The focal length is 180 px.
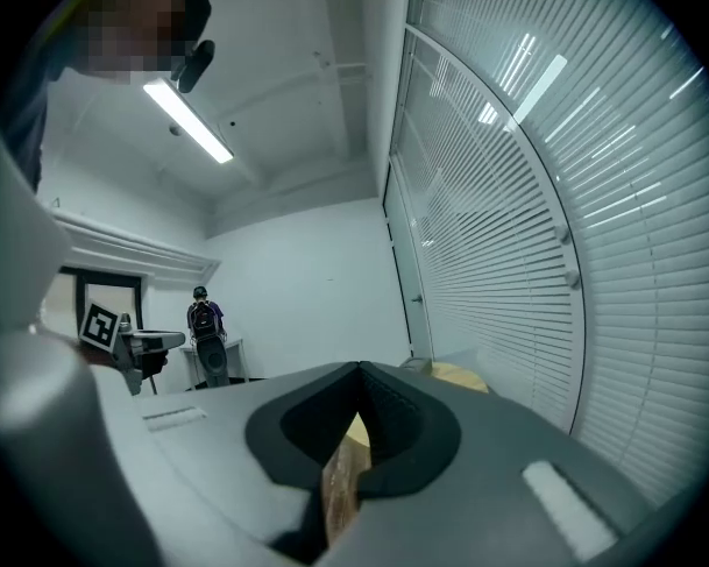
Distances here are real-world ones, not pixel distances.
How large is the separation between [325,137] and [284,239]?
1560mm

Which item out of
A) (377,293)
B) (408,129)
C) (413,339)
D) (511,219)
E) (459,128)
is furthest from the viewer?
(377,293)

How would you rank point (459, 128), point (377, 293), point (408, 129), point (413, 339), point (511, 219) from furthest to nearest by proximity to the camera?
point (377, 293) → point (413, 339) → point (408, 129) → point (459, 128) → point (511, 219)

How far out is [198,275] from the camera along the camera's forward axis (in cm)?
240.7

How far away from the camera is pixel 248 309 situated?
2377 mm

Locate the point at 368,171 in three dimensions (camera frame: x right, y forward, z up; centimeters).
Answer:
(19.8, 227.0, 162.0)

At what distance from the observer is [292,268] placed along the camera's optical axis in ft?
7.635

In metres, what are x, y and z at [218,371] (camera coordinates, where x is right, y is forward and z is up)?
(-1.527, 1.589, -1.007)

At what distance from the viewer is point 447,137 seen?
1.839 ft

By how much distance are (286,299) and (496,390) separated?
7.690ft

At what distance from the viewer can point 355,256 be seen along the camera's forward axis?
2254 mm

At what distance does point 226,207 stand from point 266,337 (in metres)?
2.257

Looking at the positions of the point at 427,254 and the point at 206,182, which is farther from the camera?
the point at 206,182

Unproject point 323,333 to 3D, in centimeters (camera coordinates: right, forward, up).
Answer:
(-41.7, 227.8, -66.6)

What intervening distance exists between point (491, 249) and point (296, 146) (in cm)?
272.1

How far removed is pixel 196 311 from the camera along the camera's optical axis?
62.90 inches

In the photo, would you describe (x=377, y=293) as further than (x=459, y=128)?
Yes

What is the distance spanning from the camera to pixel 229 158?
4.557 feet

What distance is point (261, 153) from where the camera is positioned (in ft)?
6.524

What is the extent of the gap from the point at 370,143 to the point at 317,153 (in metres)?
0.867

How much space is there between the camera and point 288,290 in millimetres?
2327

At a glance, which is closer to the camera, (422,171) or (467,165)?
(467,165)

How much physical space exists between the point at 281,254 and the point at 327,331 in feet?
4.062
